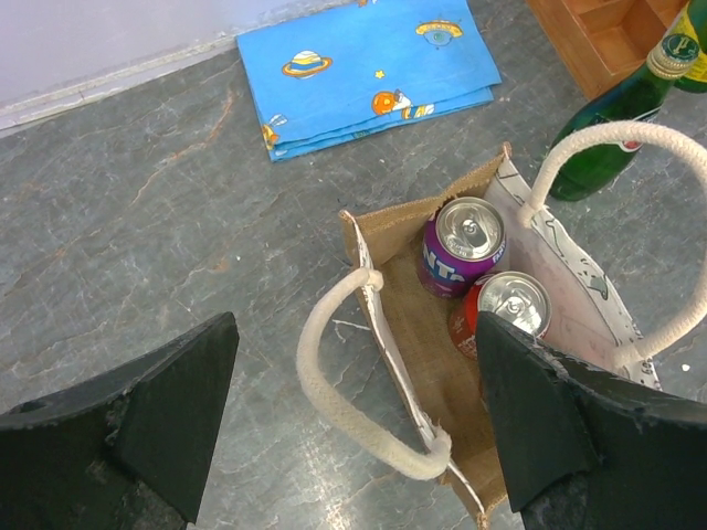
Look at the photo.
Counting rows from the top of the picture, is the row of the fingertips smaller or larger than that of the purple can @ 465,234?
Larger
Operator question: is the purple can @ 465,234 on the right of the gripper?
Yes
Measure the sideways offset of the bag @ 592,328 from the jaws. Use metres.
Right 0.173 meters
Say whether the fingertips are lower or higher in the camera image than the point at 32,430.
Higher
